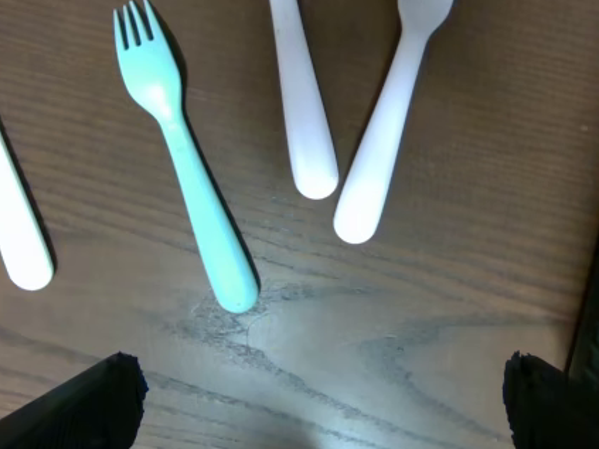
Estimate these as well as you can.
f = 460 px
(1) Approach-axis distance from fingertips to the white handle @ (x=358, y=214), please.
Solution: 13.5cm
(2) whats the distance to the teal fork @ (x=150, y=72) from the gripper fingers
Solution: 17.3cm
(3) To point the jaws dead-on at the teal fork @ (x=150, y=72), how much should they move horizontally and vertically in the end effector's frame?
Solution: Left 7.8cm / up 3.9cm
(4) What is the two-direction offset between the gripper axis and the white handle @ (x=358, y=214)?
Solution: Right 2.0cm / down 2.7cm
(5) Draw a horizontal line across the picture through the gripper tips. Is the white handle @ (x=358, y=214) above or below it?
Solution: Above
